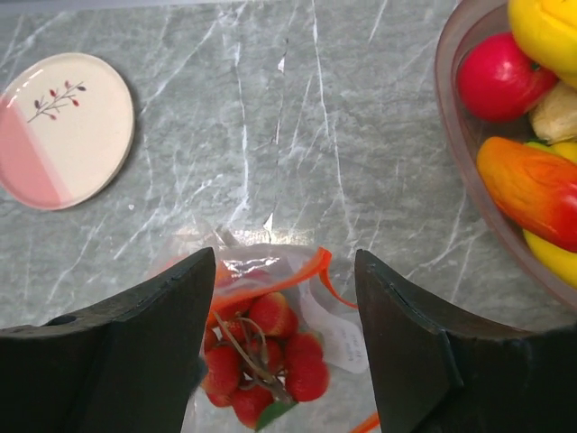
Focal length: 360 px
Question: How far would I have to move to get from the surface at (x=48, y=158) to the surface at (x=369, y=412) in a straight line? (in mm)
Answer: Around 496 mm.

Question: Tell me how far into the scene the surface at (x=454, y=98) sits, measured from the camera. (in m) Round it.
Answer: Close to 0.30 m.

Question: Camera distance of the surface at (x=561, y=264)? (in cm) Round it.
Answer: Looks like 27 cm.

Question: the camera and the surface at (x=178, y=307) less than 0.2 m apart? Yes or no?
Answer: Yes.

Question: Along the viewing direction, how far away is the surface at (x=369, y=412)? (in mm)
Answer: Approximately 366 mm.

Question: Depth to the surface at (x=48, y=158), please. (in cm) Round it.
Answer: Approximately 46 cm.

